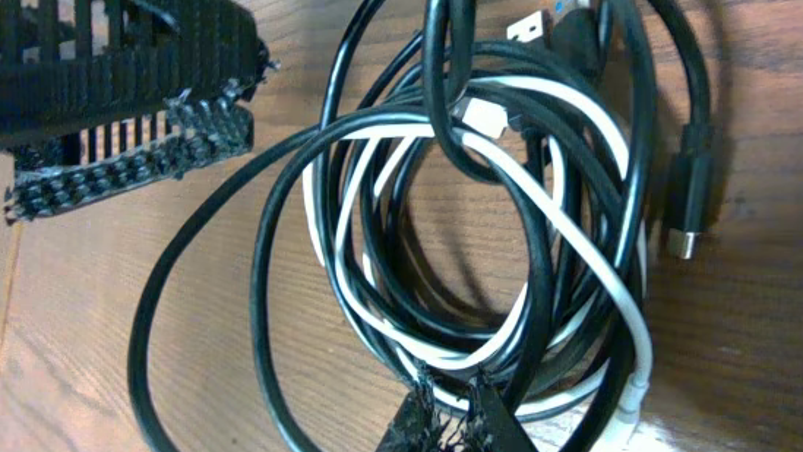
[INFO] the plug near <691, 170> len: 3.2 centimetres
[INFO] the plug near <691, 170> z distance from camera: 11.2 centimetres
